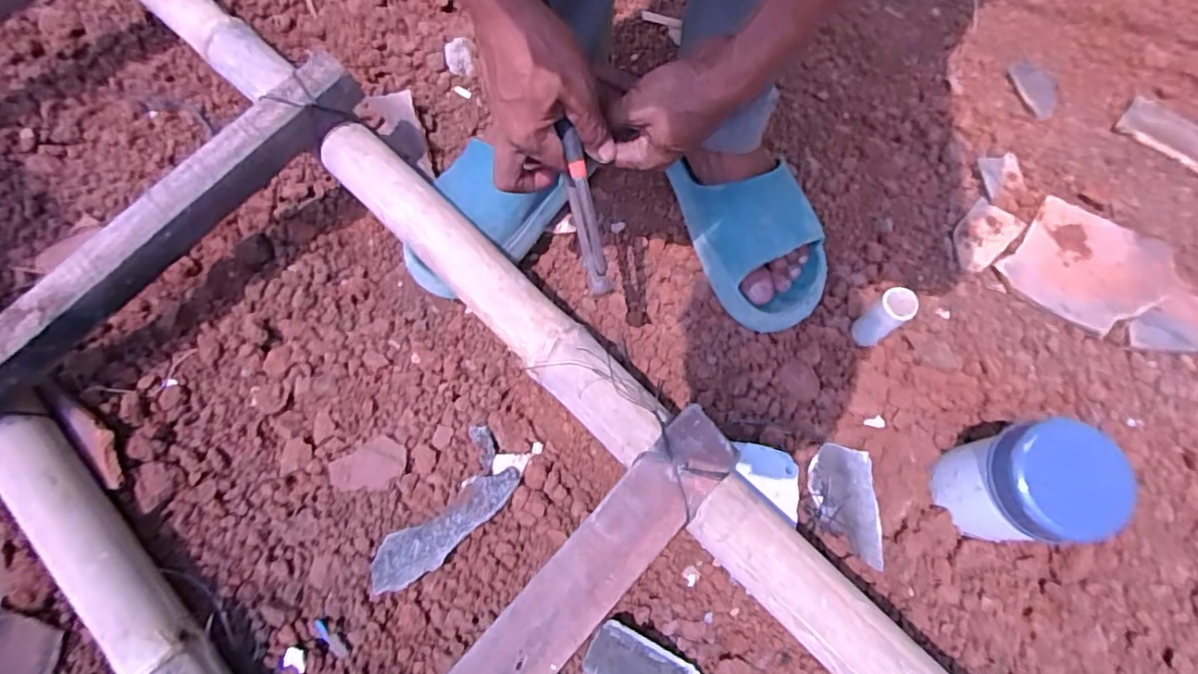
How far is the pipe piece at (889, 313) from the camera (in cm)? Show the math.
Endpoints: (852, 338), (914, 293)
Real size ≈ 7.7 cm
Size in pixels = √((914 − 852)² + (338 − 293)²) = 77 px
Focal length ≈ 600 px
Distance = focal length × real size / size in pixels = 600 × 7.7 / 77 = 60.0 cm
